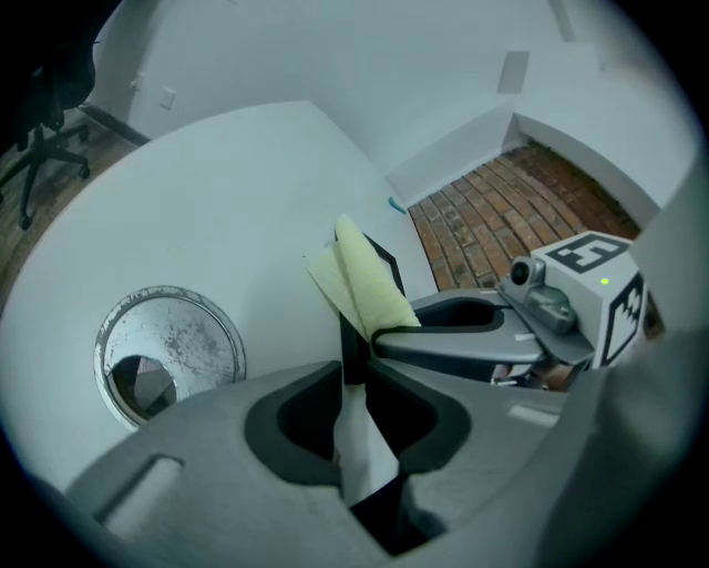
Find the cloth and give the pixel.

(x=361, y=276)

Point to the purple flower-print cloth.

not in frame

